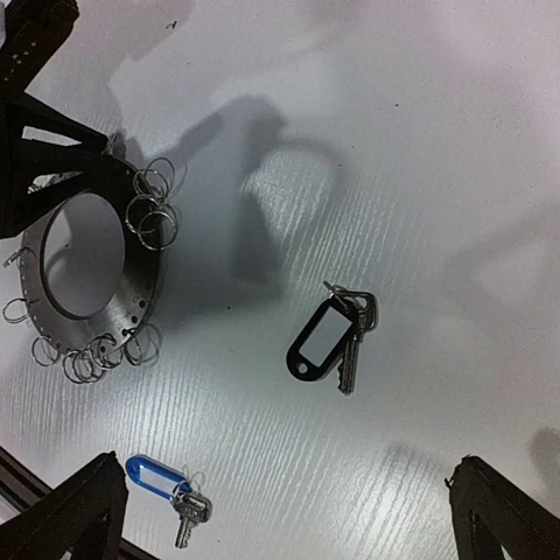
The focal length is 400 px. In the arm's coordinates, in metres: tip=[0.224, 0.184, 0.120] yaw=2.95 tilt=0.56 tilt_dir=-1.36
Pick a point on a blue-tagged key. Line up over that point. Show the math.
Blue-tagged key: pixel (148, 473)
Spot straight below the gripper: (342, 396)
Offset right in the picture ~ -0.124 m
Offset up in the picture ~ -0.063 m
Picture right, in the arm's axes = (cos(yaw), sin(yaw)) = (cos(2.95), sin(2.95)) = (-0.982, 0.190)
Picture up, in the arm's axes = (-sin(yaw), cos(yaw)) = (-0.190, -0.982)
Move = offset right * picture right + offset up * picture up = -0.124 * (-0.982, 0.190) + (-0.063) * (-0.190, -0.982) = (0.134, 0.038) m
Goal = tip + move = (0.224, 0.184) + (0.134, 0.038) = (0.358, 0.222) m
Length of the move = sqrt(0.134**2 + 0.038**2) = 0.139 m
Already lined up (within 0.02 m)? 0.139 >= 0.02, so no
